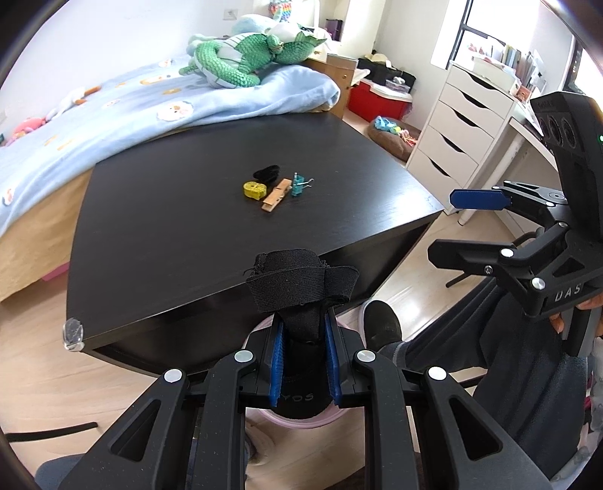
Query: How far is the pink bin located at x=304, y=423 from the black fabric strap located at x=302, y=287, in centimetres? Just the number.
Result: 30.8
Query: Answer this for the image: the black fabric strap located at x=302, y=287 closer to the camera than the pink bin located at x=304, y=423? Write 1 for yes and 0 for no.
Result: 1
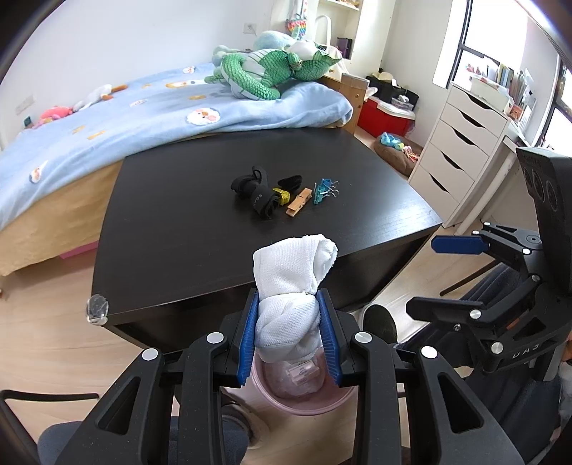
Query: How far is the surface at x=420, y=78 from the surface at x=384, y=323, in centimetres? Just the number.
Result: 182.1
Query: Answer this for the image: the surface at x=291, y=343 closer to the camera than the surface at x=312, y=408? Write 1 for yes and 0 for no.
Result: 1
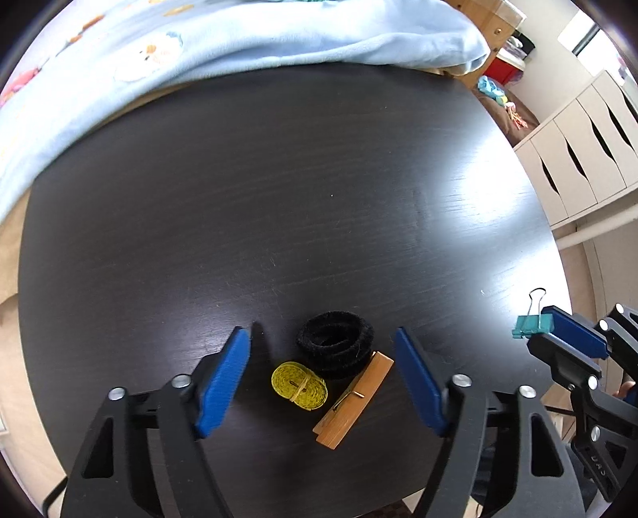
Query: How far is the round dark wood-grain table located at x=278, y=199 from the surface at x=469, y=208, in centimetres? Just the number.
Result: 14.8
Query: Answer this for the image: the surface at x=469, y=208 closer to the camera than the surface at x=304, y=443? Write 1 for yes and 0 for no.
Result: 0
